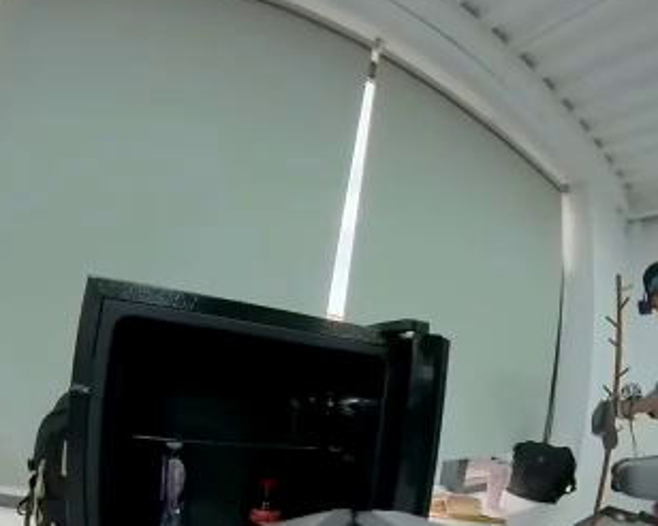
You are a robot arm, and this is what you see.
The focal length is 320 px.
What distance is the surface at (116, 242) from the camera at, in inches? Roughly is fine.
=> 36
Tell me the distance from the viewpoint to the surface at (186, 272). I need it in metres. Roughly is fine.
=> 1.00
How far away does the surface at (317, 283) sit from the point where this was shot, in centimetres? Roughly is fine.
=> 119
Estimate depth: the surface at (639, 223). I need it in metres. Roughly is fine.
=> 2.41
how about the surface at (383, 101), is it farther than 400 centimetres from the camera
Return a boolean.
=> False
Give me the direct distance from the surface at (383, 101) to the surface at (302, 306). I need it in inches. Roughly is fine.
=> 43
